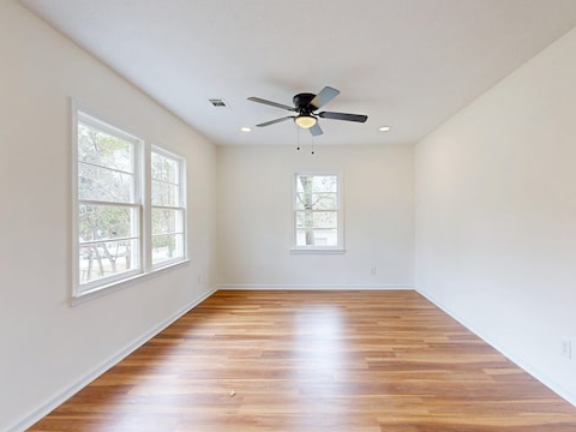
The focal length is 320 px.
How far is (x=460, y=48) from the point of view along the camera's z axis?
7.67 ft

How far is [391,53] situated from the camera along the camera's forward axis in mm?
2432

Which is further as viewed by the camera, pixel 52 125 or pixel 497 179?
pixel 497 179

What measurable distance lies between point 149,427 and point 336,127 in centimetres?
383

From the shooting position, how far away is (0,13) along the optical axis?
77.3 inches

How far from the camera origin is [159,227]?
4.05 m

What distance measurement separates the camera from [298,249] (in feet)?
18.9

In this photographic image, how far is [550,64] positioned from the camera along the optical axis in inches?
88.6

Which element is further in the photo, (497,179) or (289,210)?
(289,210)

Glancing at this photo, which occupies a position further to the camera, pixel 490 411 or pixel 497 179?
pixel 497 179

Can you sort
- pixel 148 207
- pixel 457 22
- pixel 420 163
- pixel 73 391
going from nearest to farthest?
pixel 457 22 → pixel 73 391 → pixel 148 207 → pixel 420 163

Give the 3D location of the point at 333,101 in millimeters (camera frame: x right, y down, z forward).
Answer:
(493, -1230, 3451)

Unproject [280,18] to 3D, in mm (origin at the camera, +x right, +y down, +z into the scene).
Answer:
(-42, -1253, 2068)

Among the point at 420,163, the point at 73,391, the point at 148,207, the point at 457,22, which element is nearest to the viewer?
the point at 457,22

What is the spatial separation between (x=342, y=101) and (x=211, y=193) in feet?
9.88

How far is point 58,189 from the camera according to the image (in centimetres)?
237

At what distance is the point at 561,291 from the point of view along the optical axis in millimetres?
2165

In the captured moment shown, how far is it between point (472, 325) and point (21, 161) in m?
4.24

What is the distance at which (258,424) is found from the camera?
2.04 m

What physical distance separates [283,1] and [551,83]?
2.00m

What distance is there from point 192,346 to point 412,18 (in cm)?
334

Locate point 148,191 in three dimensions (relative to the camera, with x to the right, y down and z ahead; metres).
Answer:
(-1.48, -0.26, 3.59)

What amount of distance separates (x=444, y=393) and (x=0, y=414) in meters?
2.78
